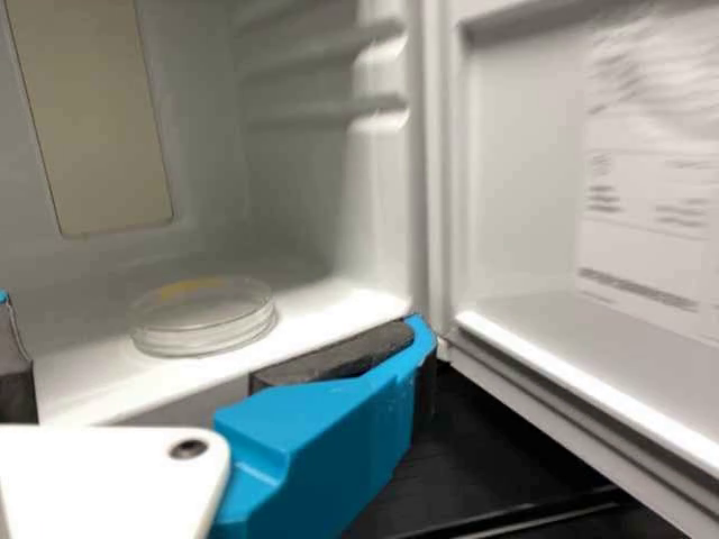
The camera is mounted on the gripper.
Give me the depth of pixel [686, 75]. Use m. ~0.169 metres.
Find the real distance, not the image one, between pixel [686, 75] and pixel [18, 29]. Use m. ~0.489 metres.
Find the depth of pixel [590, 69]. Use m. ~0.203 metres.
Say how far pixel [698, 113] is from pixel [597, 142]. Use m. ~0.041 metres.
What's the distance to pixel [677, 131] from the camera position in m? ~0.175 metres.
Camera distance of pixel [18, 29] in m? ~0.424 metres.
